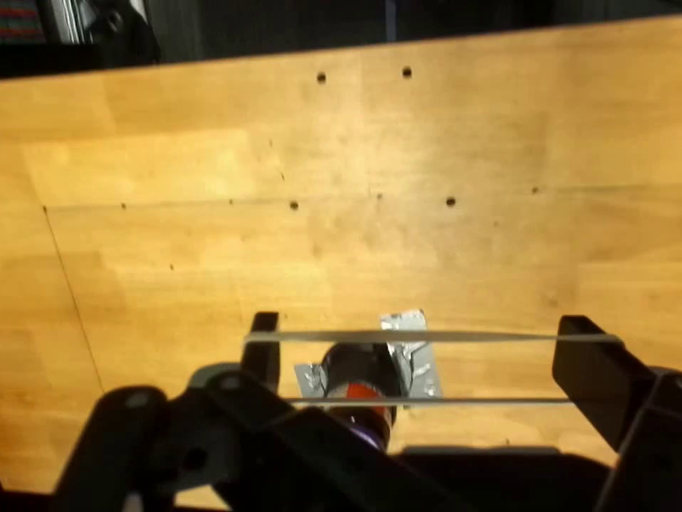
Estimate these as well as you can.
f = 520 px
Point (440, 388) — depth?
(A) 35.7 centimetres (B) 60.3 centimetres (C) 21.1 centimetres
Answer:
(B) 60.3 centimetres
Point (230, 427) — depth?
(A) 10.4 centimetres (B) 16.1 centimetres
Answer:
(A) 10.4 centimetres
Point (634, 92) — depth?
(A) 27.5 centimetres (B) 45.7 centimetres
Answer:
(B) 45.7 centimetres
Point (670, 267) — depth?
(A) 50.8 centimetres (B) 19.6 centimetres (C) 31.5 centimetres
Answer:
(A) 50.8 centimetres
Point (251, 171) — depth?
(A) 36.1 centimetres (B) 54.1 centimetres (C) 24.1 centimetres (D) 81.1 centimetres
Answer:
(B) 54.1 centimetres
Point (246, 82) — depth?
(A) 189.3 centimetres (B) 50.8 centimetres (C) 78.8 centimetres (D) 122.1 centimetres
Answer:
(B) 50.8 centimetres
